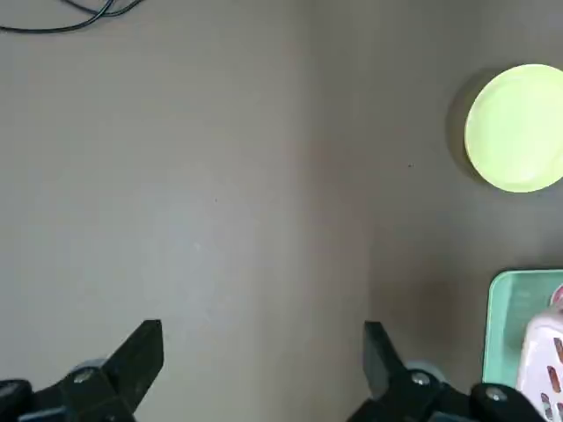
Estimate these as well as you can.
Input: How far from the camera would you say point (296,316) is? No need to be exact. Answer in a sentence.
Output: The z-distance from the camera to point (296,316) is 556 mm.
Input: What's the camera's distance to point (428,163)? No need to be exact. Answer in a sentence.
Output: Point (428,163) lies at roughly 525 mm from the camera.
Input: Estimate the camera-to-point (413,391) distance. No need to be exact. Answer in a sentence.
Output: The range from the camera to point (413,391) is 90 mm.
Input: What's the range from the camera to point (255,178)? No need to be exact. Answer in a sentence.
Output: Looking through the camera, point (255,178) is about 522 mm away.
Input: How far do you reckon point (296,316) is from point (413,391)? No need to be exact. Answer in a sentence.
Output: The distance from point (296,316) to point (413,391) is 480 mm.
